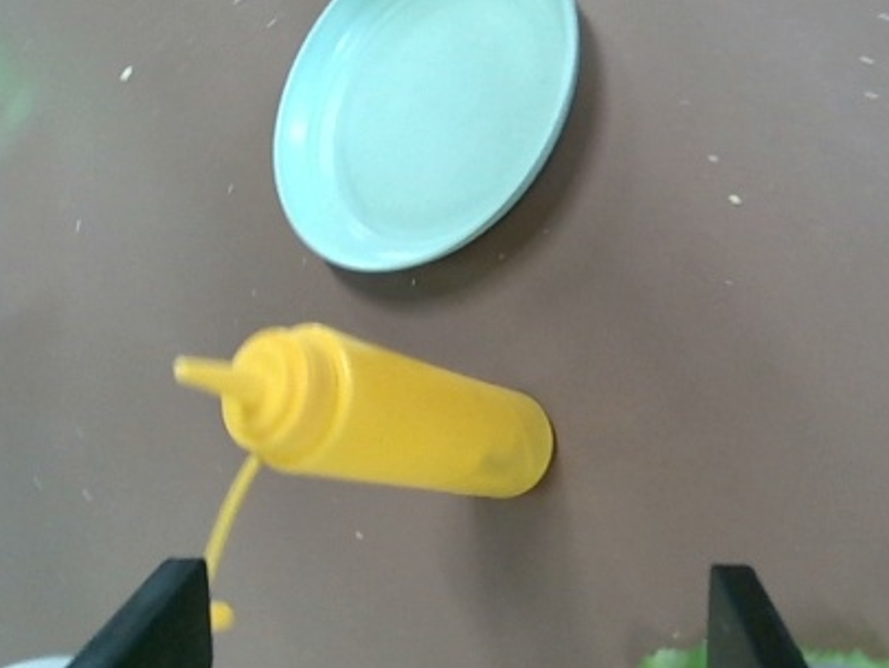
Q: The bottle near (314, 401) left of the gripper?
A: Yep.
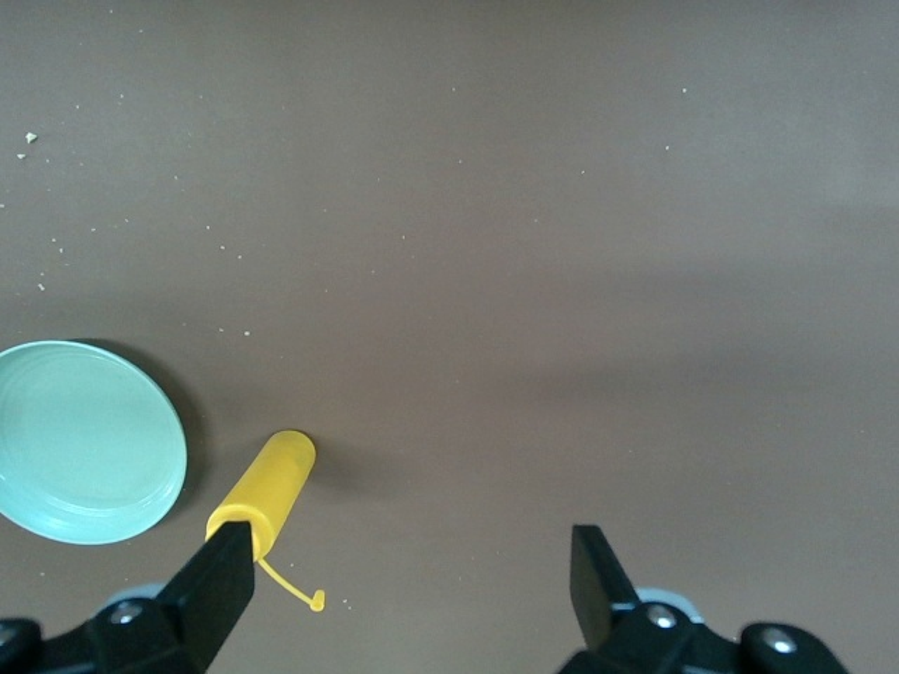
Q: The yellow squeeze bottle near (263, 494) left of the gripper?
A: Yep.
